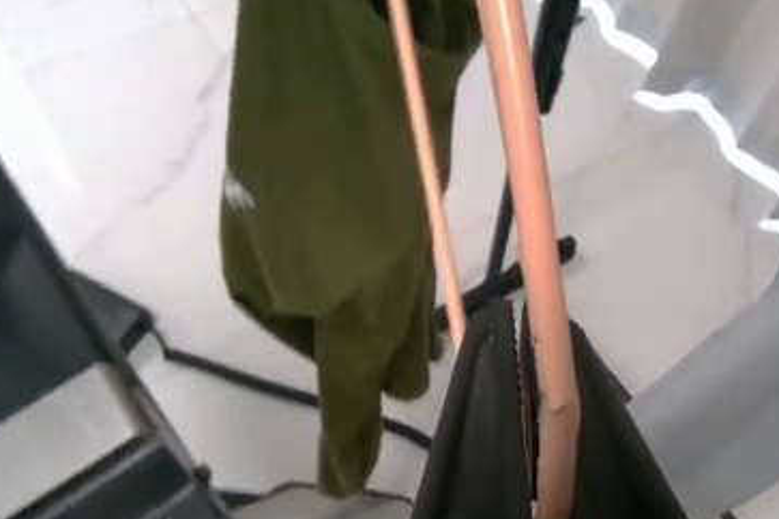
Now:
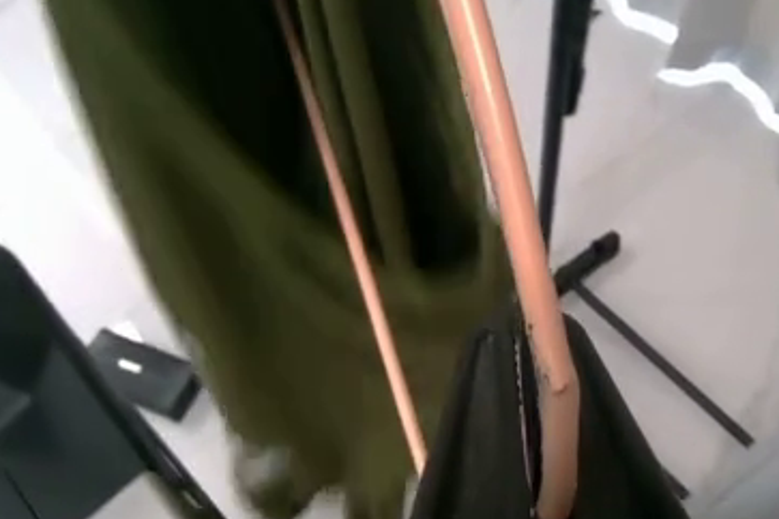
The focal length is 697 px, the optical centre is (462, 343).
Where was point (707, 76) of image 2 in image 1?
[678, 103]
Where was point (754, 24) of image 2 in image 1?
[728, 60]
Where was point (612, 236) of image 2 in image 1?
[569, 241]
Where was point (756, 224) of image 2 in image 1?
[705, 248]
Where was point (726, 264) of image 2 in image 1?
[672, 282]
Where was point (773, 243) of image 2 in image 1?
[718, 268]
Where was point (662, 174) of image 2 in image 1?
[624, 189]
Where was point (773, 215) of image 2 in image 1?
[722, 242]
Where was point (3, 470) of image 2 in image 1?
out of view
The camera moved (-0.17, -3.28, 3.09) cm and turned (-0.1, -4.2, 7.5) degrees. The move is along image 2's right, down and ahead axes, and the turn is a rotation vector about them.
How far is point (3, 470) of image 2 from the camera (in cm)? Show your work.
Same point in image 1: out of view, so can't triangulate
Depth by eye ~ 37.0 cm
